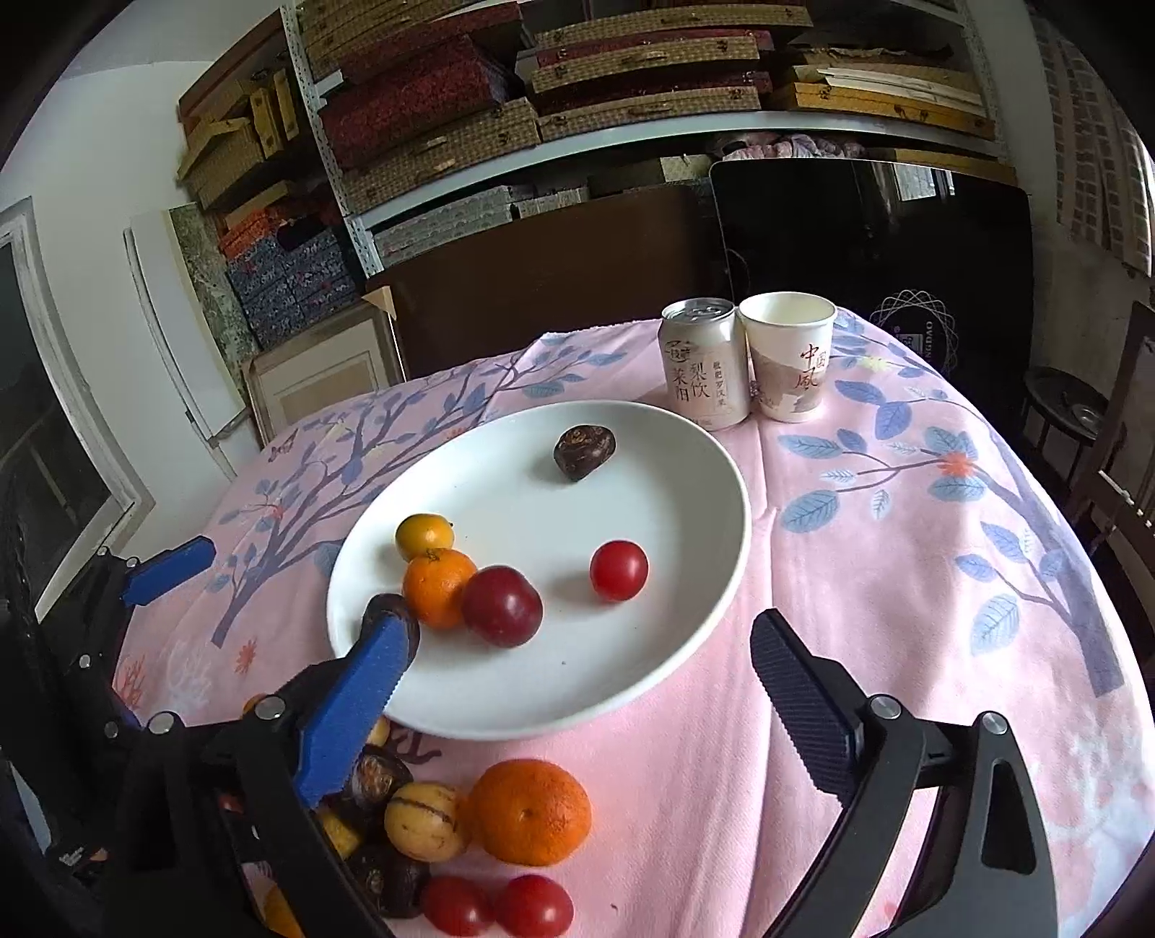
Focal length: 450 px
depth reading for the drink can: 11 in
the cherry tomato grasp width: 1 in
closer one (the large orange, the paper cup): the large orange
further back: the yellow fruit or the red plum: the yellow fruit
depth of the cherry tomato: 8 in
